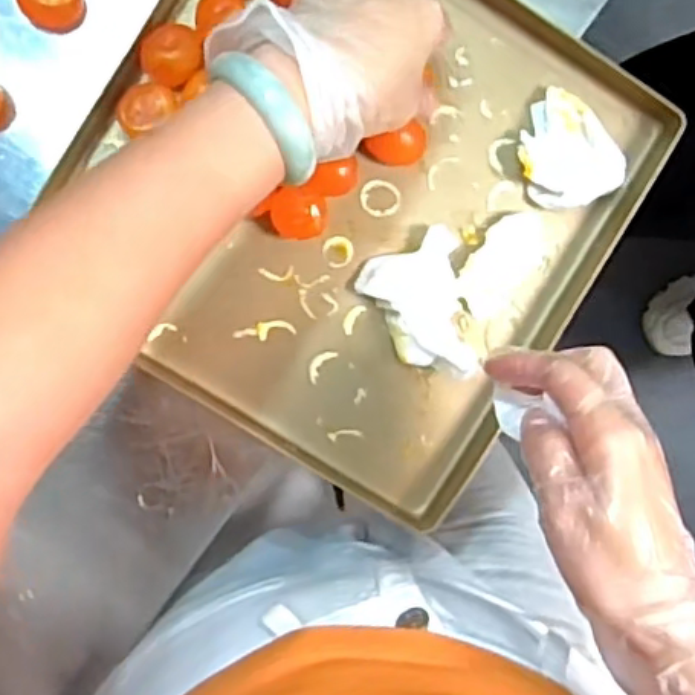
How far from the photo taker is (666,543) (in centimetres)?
33.5

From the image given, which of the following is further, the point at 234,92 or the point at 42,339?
the point at 234,92

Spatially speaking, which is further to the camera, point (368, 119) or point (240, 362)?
point (240, 362)

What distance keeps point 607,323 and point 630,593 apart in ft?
3.621

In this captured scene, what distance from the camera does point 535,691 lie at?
1.275 ft

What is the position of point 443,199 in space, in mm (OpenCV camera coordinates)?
(56, -87, 497)

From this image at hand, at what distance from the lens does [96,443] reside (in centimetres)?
50.2

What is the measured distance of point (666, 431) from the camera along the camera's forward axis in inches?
57.99

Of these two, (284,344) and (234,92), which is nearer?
(234,92)

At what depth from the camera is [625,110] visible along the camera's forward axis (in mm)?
500

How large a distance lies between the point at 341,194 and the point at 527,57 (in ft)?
0.449

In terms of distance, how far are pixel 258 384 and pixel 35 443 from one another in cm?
21.3

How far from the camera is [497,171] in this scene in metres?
0.499

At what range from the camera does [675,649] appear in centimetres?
32.4

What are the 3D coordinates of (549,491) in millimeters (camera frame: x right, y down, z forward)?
(81, 57, 346)

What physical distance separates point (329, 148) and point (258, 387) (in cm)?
17.6

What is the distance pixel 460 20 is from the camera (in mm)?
491

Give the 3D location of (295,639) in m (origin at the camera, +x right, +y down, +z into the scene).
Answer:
(-0.024, 0.134, 0.399)

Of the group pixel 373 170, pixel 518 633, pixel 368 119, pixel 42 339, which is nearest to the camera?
pixel 42 339

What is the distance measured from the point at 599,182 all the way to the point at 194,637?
332 mm

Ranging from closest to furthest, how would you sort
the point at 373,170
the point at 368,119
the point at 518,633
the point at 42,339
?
the point at 42,339
the point at 368,119
the point at 518,633
the point at 373,170

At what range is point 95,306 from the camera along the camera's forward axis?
0.962 feet

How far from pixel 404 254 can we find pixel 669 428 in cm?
112.3
